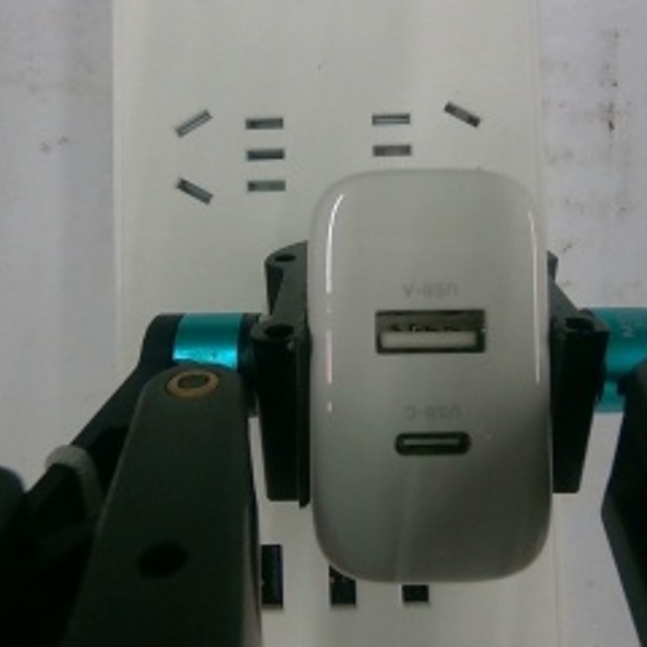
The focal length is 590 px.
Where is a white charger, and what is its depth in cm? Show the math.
Position in the image: (429, 392)
Endpoints: (427, 170), (432, 580)
Span in the image = √((432 - 427)² + (580 - 170)²) = 410 px
Real span ≈ 5.8 cm
Depth = focal length · real span / span in the image = 590 · 5.8 / 410 = 8.3 cm
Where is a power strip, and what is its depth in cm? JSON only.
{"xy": [327, 68], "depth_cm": 11.7}
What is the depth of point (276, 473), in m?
0.090
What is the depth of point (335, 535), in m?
0.083
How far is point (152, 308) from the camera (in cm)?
11.5
